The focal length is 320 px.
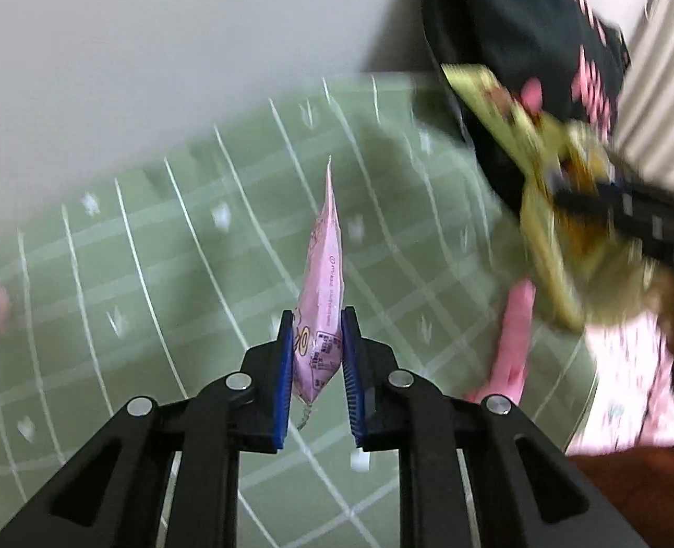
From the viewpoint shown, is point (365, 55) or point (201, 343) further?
point (365, 55)

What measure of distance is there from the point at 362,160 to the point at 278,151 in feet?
0.218

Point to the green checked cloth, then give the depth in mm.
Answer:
[162, 276], 202 mm

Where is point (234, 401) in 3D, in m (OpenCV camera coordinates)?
(-0.025, 0.032, 0.072)

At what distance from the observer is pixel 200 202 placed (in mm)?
233

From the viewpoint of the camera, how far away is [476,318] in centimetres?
25.7

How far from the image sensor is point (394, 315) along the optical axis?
0.783 ft

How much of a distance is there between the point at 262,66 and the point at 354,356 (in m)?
0.232

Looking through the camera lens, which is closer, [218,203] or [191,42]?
[191,42]

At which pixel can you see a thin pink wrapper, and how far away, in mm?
(324, 297), 117 mm

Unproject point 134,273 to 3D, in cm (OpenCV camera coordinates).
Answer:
(-14.3, 0.3, 19.5)

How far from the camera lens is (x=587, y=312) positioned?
25.2 cm

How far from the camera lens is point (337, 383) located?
0.200 meters

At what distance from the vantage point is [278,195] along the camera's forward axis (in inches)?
9.62

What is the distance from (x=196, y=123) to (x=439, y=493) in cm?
26.9

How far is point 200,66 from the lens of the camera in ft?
0.596

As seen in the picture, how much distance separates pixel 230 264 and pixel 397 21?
278 mm

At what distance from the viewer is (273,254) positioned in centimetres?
23.6
